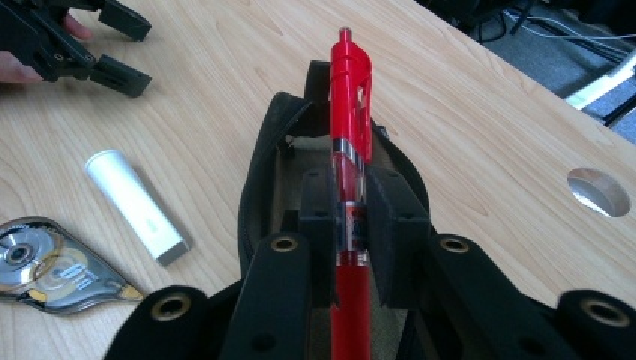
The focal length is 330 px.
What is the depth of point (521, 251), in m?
0.23
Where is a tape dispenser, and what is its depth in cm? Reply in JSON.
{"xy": [51, 266], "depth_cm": 18.6}
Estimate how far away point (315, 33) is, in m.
0.37
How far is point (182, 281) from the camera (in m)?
0.20
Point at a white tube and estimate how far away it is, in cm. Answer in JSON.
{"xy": [135, 204], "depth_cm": 20.5}
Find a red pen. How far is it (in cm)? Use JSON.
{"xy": [350, 135], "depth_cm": 13.4}
